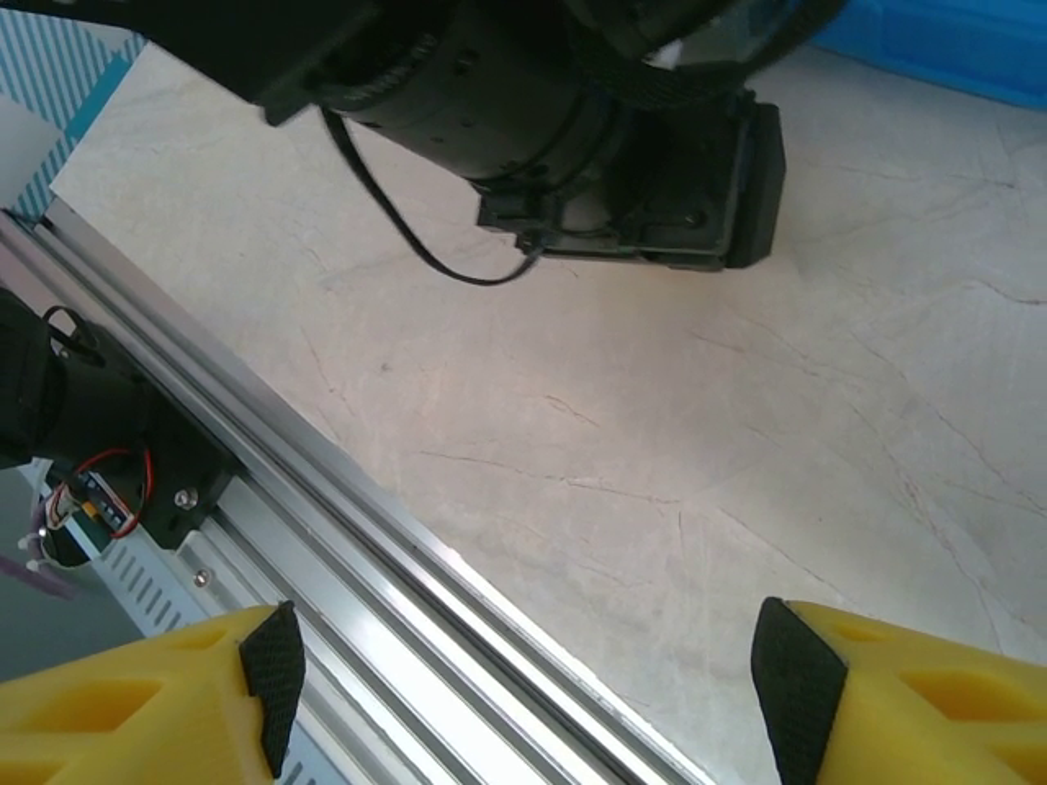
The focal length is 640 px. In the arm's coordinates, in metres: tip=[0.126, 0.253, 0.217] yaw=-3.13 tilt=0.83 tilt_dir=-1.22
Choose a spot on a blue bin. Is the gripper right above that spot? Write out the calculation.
Blue bin: pixel (984, 48)
Spot straight below the gripper: (688, 612)
Gap right in the picture ≈ 0.138 m
Gap up in the picture ≈ 0.211 m
Picture right, in the arm's axes = (cos(yaw), sin(yaw)) = (cos(-3.13), sin(-3.13)) = (-1.000, -0.012)
Picture up, in the arm's axes = (-sin(yaw), cos(yaw)) = (0.012, -1.000)
Move = gap right × picture right + gap up × picture up = 0.138 × (-1.000, -0.012) + 0.211 × (0.012, -1.000) = (-0.135, -0.213) m
Goal = tip + move = (0.126, 0.253) + (-0.135, -0.213) = (-0.009, 0.040) m
Length of the move = √((-0.135)² + (-0.213)²) = 0.252 m
Lined up (within 0.02 m)? 0.252 ≥ 0.02, so no
